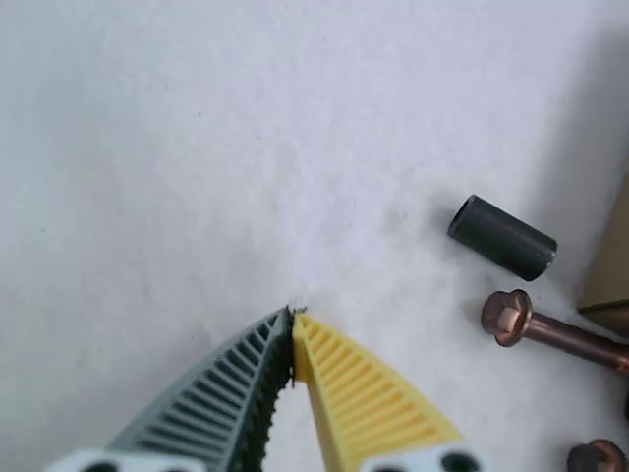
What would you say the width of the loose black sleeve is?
0.017 meters
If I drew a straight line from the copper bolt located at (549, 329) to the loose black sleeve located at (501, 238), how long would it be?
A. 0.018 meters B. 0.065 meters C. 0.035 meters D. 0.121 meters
C.
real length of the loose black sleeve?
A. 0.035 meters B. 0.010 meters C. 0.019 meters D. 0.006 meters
A.
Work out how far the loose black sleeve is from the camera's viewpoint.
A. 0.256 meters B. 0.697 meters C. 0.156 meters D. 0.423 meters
C.
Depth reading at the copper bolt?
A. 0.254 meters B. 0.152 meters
B.
